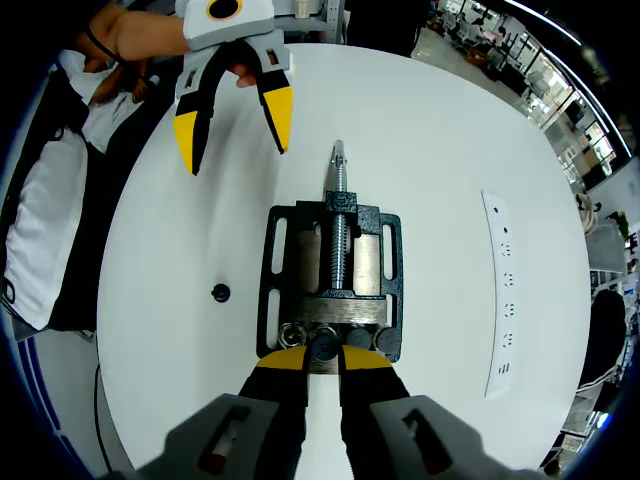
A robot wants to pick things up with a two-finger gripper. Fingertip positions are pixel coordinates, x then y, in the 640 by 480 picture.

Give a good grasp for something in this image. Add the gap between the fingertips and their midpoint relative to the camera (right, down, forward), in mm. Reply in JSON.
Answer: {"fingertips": [[203, 291], [242, 293]], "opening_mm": 45, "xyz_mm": [-102, 46, 190]}

